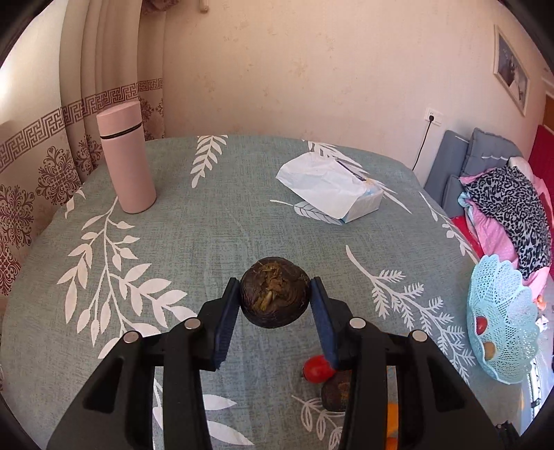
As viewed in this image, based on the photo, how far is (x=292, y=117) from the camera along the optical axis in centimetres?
92.8

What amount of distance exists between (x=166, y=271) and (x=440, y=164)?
1645mm

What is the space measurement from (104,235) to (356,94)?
113.9 centimetres

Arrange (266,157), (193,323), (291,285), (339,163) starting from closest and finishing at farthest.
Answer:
1. (193,323)
2. (291,285)
3. (339,163)
4. (266,157)

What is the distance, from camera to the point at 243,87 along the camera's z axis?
2.631ft

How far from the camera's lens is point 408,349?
59mm

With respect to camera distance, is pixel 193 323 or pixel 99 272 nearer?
pixel 193 323

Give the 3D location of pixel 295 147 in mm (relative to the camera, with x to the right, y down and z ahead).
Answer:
(46, -175, 434)

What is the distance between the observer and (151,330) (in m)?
0.16

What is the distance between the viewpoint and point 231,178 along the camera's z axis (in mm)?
355

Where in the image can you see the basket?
(499,346)

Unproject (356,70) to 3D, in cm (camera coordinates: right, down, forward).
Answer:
(40.0, -77.8, 77.6)

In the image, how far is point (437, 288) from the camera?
236mm

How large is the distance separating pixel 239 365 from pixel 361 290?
6.22 inches

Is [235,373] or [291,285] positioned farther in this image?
[235,373]

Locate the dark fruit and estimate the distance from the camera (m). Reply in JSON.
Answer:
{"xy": [275, 297], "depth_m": 0.106}

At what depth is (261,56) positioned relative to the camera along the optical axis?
713mm

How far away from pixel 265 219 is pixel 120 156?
0.22 metres

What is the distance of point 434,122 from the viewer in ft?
3.18
